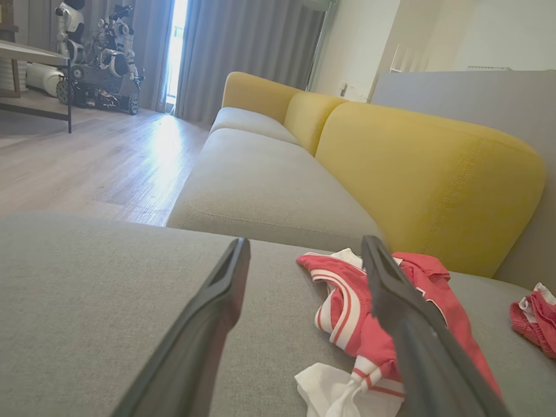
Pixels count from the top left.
Of the yellow backrest near (431, 179) and the spot at pixel (55, 15), the shallower in depth is the yellow backrest near (431, 179).
From the yellow backrest near (431, 179) to the spot at pixel (152, 333) it is 68.9 cm.
The camera sees the spot at pixel (231, 47) at a depth of 331.8 cm.
The image puts the garment near (346, 306) at a depth of 28.9 cm.
The spot at pixel (152, 333) sits 26.3 cm from the camera.
Seen from the camera, the spot at pixel (335, 70) lies at a depth of 258.5 cm.
Relative to the camera, the spot at pixel (239, 200) sits at a depth of 68.1 cm.
Measured from the camera, the closer of the spot at pixel (201, 133) and the spot at pixel (428, 174) is the spot at pixel (428, 174).
